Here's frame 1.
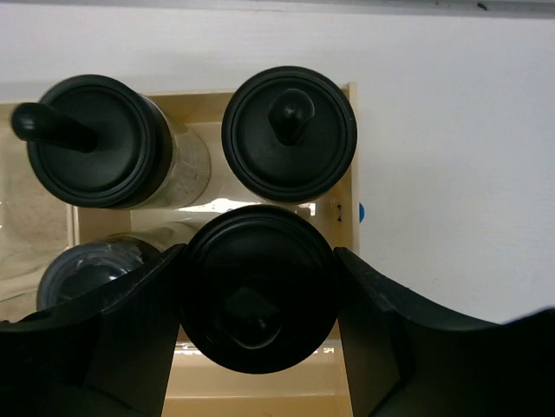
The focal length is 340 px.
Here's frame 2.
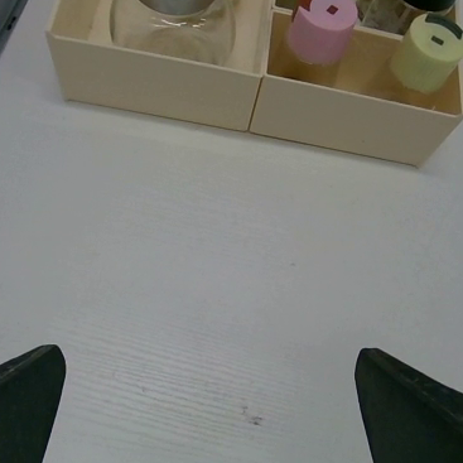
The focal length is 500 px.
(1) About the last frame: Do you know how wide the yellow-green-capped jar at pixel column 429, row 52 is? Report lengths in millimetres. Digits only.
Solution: 46
